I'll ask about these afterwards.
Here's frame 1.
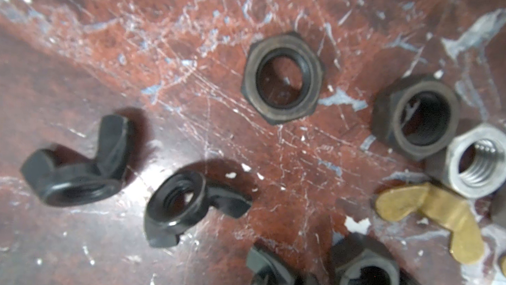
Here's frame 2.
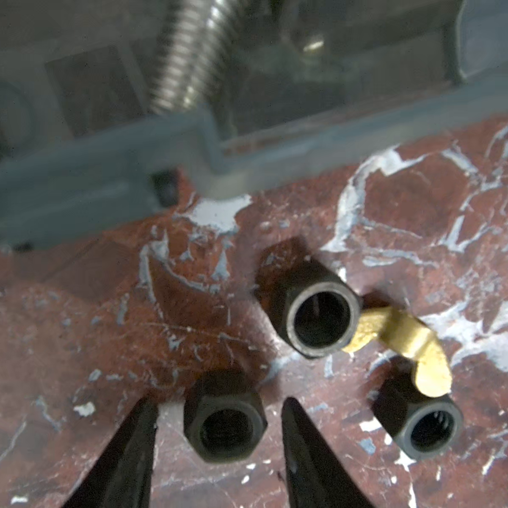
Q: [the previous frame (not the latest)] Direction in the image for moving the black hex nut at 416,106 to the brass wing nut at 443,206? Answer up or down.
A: down
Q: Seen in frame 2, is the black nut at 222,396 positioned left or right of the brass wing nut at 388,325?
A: left
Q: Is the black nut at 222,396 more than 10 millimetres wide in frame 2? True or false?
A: True
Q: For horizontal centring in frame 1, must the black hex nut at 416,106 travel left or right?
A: left
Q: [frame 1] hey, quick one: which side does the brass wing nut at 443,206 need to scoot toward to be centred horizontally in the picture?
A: left
